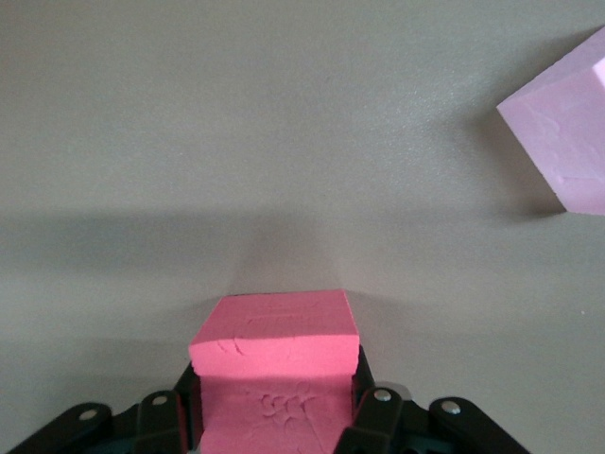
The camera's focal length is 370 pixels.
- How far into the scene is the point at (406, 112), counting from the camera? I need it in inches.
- 6.7 inches
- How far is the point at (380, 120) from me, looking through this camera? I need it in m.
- 0.172 metres
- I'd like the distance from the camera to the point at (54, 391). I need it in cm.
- 19.7 centimetres
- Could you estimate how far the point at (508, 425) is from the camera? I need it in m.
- 0.189 metres
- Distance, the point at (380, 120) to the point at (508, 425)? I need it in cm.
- 17.0 centimetres
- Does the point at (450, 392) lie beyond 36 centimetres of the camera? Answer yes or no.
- No
